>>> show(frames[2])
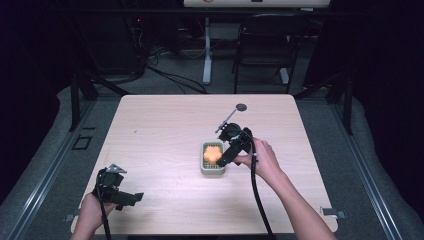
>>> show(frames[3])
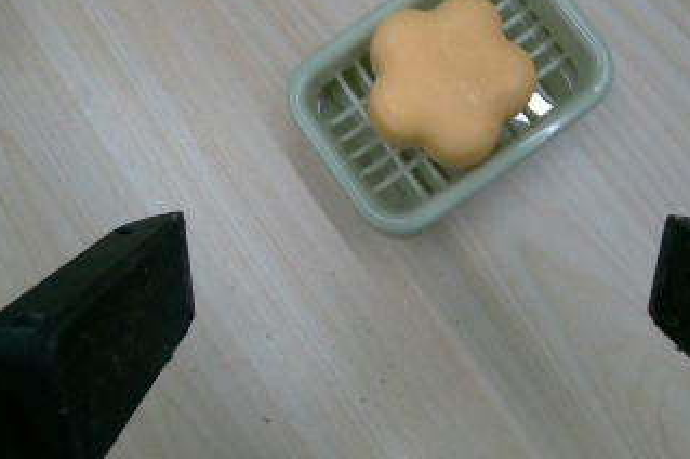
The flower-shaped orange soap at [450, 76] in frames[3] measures 2 inches across.
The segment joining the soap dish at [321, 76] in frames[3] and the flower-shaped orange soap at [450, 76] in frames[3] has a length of 2 inches.
